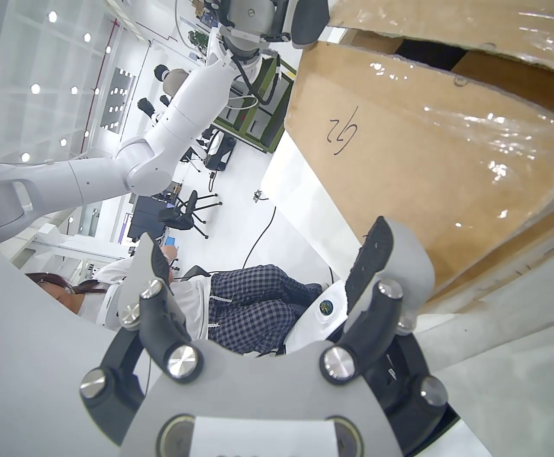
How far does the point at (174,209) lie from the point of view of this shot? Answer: about 10.4 ft
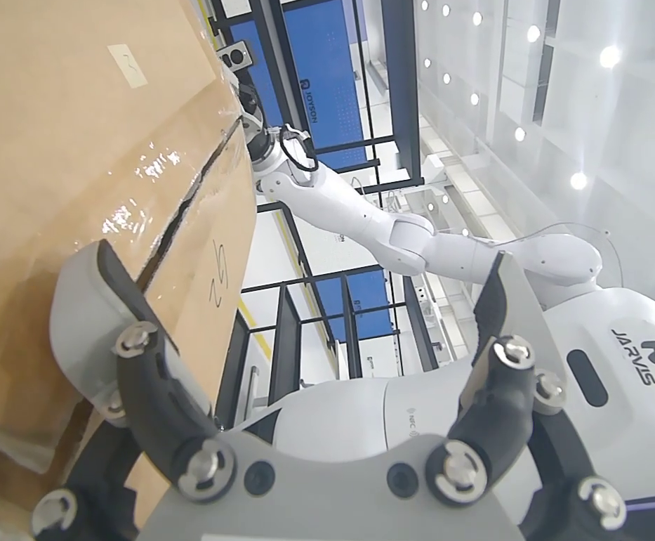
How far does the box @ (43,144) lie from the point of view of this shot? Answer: about 0.3 ft
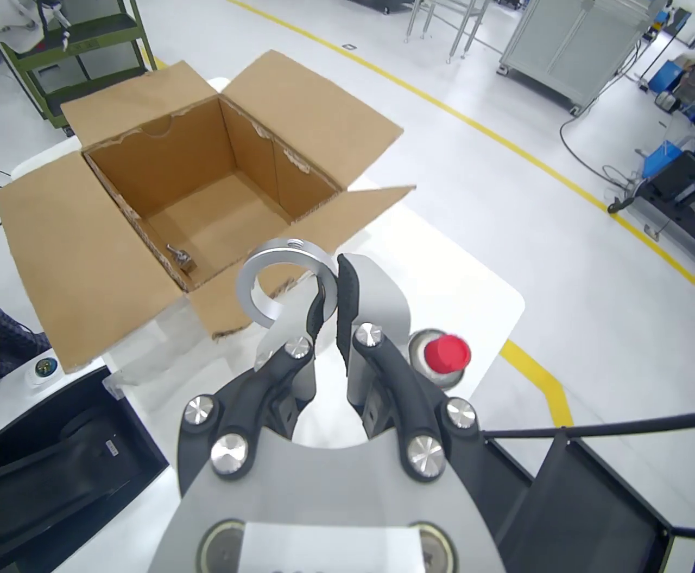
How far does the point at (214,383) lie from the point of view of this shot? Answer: about 1.2 ft
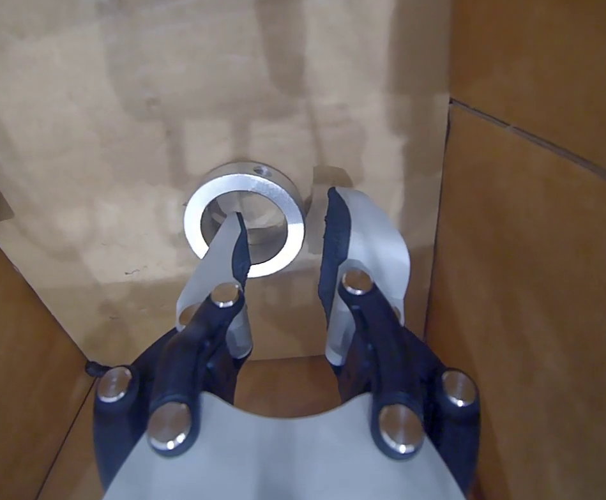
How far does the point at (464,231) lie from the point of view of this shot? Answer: about 0.4 ft
